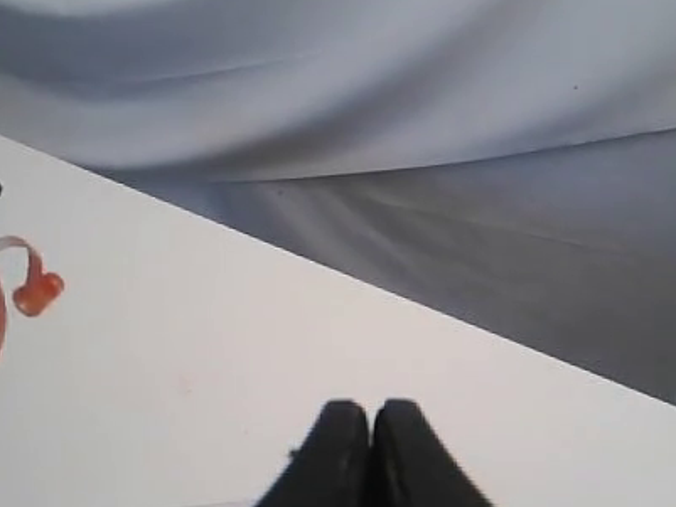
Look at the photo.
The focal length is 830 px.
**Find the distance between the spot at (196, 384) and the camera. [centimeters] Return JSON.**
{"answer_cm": 66.2}

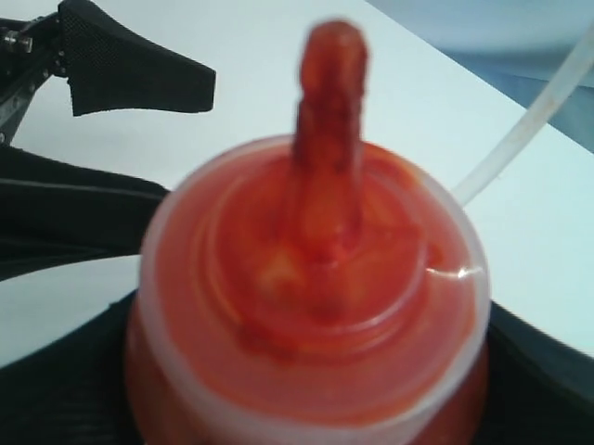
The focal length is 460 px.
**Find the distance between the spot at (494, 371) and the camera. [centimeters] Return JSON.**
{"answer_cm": 7.8}

